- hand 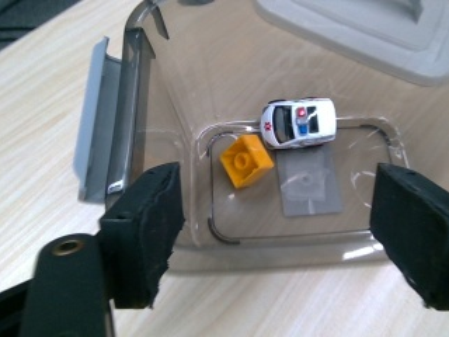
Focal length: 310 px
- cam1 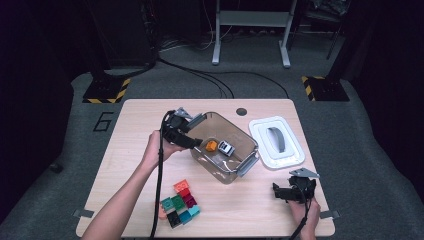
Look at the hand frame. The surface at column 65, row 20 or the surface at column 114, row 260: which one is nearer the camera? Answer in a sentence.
Comparing the surface at column 65, row 20 and the surface at column 114, row 260, the smaller distance from the camera belongs to the surface at column 114, row 260.
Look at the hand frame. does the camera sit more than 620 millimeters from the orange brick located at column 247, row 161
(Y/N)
N.
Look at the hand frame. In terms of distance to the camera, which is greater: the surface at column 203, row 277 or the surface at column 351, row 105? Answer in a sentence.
Comparing the surface at column 203, row 277 with the surface at column 351, row 105, the object at greater depth is the surface at column 351, row 105.
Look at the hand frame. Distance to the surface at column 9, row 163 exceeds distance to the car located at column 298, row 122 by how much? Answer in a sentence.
The front-to-back separation from the car located at column 298, row 122 back to the surface at column 9, row 163 is 49 millimeters.
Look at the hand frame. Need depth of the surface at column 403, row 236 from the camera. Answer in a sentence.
The distance between the lens and the surface at column 403, row 236 is 83 millimeters.
